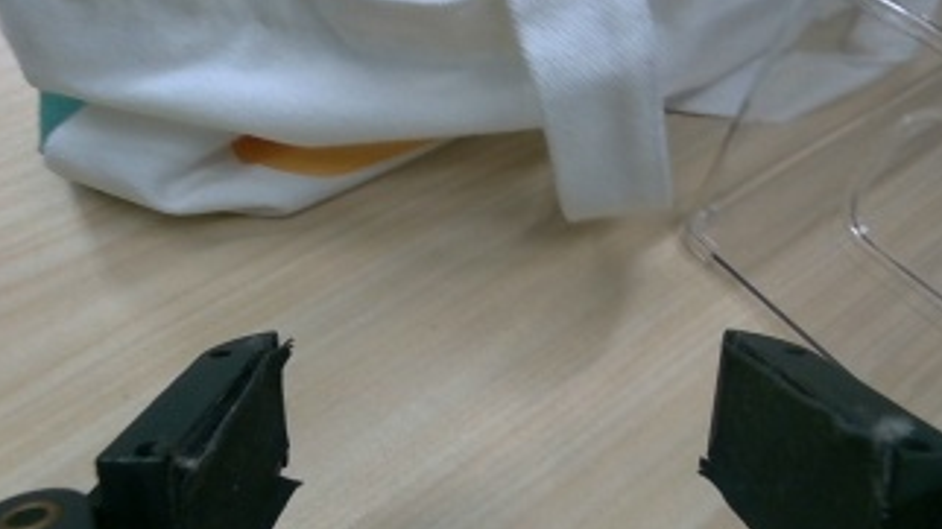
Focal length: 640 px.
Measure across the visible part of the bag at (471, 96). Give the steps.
Physical span ≈ 21.7 cm
Endpoints: (42, 96), (741, 96)
Apparent span = 741 − 42 = 699 px
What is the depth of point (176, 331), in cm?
16.3
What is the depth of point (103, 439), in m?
0.146
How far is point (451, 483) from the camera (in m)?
0.144
